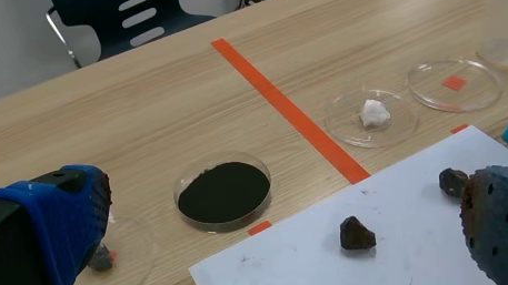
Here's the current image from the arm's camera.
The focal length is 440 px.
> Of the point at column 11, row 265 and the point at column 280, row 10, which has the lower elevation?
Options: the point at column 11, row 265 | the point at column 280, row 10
the point at column 280, row 10
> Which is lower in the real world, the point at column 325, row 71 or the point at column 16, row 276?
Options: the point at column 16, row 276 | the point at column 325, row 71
the point at column 325, row 71
